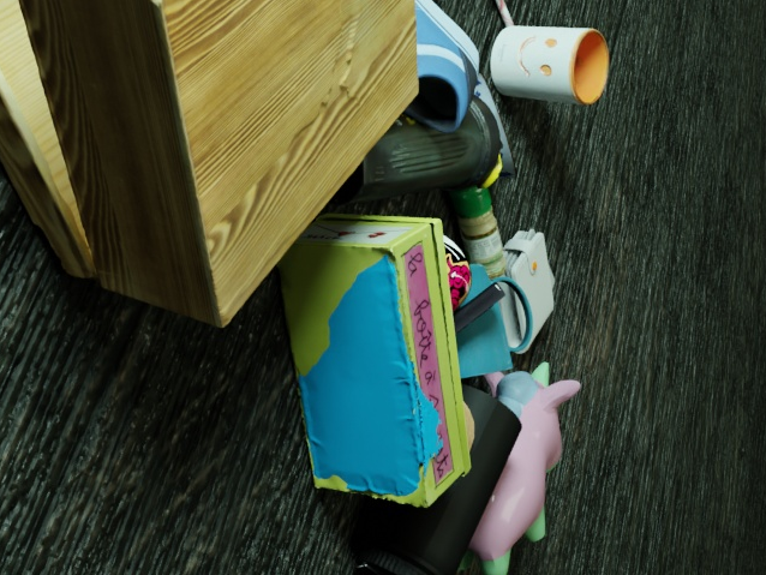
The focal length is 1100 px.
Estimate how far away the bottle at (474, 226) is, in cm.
114.0
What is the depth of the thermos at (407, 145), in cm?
97.9
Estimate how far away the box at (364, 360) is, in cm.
89.0
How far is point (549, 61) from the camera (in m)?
1.173
